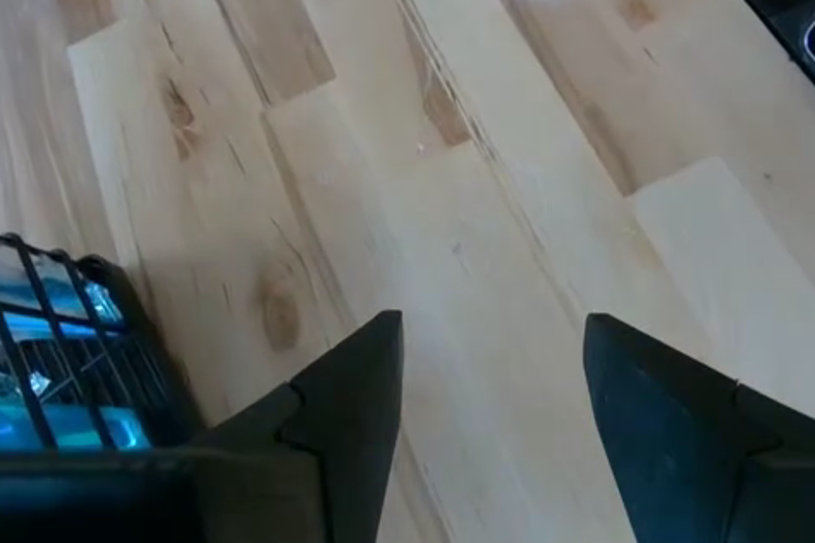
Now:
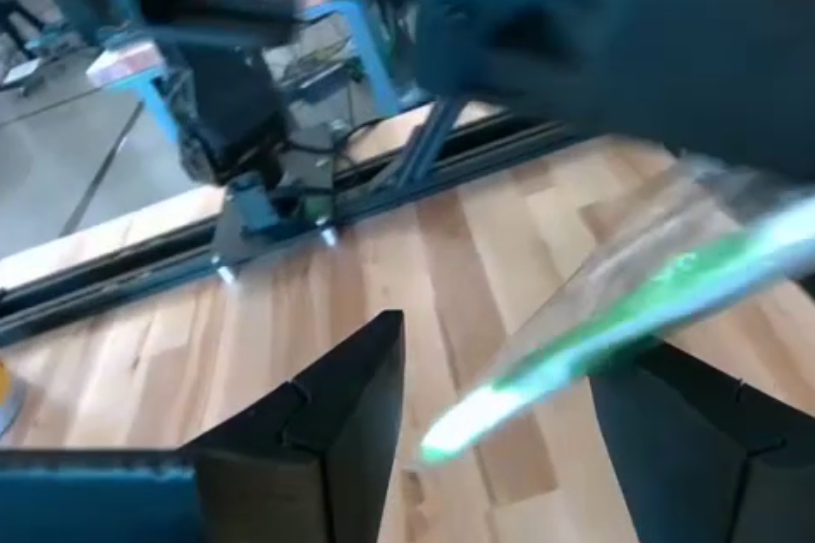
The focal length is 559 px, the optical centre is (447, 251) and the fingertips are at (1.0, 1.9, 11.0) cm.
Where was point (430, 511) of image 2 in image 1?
[199, 128]
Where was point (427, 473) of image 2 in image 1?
[190, 87]
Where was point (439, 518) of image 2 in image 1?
[211, 132]
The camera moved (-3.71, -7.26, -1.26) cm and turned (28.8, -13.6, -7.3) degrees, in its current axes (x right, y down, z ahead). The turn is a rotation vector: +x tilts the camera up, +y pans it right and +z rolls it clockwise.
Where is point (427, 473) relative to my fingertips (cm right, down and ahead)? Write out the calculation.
Match in image 1: (190, 87)
Lens distortion: small
Corrected for the turn = (190, 87) rotated by (-28.8, 13.6, 7.3) degrees = (347, 356)
Disparity in y = 356 − 473 = -117 px
Pixels from centre = 356 − 251 = 105 px
Depth = (focal length × move down − pixels from centre × move ahead) / disparity = (559 × (-7.26) − 105 × (-1.26)) / (-117) = (-4058.34 − (-132.3)) / (-117) = -3926.04 / (-117) = 33.6 cm
Right of the camera = (x − centre x) × depth / focal length = (427 − 447) × 33.6 / 559 = -1.2 cm
Down from the camera = (y − centre y) × depth / focal length = (473 − 251) × 33.6 / 559 = 13.3 cm
From the fingertips = (right, down, depth) − fingertips = (-1.2, 13.3, 33.6) − (1.0, 1.9, 11.0) = (-2.2, 11.4, 22.6) cm
Would the fingertips close on that exact spot? no
